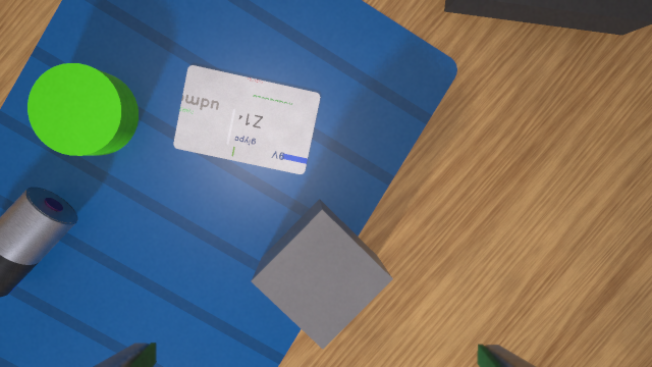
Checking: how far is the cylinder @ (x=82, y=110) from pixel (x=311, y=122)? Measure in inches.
About 5 inches.
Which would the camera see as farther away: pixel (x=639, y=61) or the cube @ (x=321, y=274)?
Pixel (x=639, y=61).
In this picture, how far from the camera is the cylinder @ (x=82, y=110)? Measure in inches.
About 10 inches.
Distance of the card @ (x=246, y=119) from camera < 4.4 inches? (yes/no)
No.
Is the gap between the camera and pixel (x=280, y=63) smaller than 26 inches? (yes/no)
Yes.
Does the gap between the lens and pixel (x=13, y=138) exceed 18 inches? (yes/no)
No.
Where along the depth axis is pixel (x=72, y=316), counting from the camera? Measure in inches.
About 11 inches.
